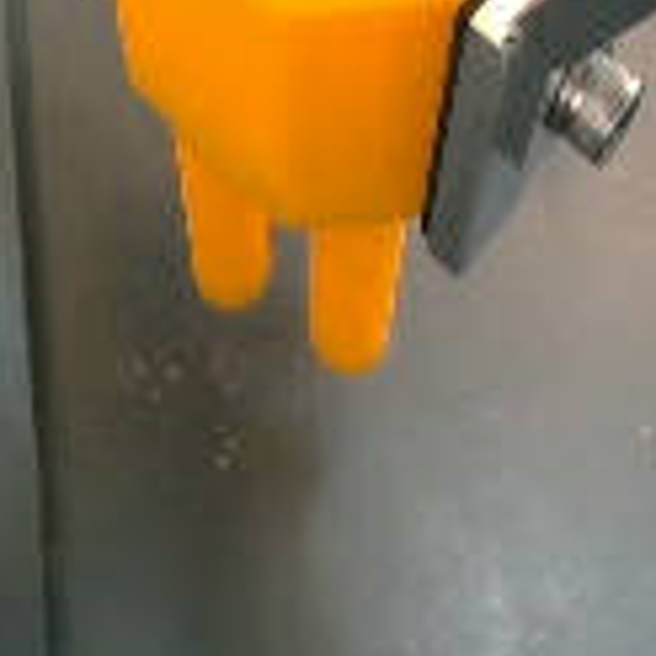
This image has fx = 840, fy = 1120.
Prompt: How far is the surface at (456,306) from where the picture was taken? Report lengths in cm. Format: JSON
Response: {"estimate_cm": 26.3}

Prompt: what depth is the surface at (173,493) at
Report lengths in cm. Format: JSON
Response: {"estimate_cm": 23.6}

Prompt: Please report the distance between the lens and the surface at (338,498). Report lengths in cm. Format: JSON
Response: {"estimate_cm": 23.9}

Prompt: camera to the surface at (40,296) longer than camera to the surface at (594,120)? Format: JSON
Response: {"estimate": true}

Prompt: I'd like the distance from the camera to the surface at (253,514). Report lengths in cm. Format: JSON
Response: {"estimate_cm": 23.5}

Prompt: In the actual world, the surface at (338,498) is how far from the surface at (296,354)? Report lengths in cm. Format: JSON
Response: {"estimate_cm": 3.5}

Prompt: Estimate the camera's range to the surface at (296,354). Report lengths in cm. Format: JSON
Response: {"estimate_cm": 25.3}

